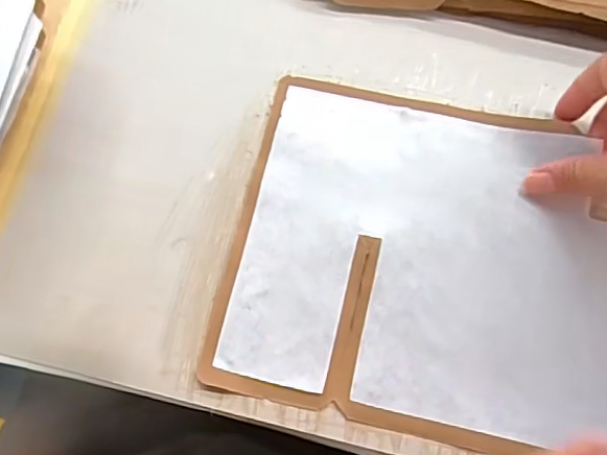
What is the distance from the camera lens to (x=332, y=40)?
385 mm

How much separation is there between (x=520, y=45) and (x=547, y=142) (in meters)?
0.072

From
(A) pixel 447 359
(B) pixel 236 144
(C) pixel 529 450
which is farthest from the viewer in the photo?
(B) pixel 236 144

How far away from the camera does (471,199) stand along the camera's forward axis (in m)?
0.354

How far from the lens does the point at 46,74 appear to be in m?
0.372

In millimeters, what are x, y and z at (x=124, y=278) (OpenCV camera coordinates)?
(-101, 29, 333)

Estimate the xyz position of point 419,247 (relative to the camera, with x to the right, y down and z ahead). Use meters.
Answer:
(0.065, 0.012, 0.342)

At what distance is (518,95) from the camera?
37.7cm

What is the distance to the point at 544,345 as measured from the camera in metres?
0.329

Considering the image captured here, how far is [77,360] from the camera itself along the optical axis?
0.316 meters

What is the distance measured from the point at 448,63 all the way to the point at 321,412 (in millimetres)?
228

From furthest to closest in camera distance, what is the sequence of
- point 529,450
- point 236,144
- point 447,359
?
point 236,144 > point 447,359 > point 529,450

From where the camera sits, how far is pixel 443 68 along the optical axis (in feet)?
1.253

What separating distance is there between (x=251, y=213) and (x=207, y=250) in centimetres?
3.3

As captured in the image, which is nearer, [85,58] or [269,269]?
[269,269]

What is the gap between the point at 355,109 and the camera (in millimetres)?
370

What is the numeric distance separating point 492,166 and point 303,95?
0.121 m

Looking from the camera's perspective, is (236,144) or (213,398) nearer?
(213,398)

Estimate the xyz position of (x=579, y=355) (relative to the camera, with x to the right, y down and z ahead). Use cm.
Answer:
(14.9, 7.0, 32.7)

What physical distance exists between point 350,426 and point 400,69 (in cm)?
21.8

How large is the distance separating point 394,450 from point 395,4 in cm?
26.9

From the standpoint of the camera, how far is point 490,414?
0.311 metres

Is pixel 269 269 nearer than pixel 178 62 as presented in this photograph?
Yes
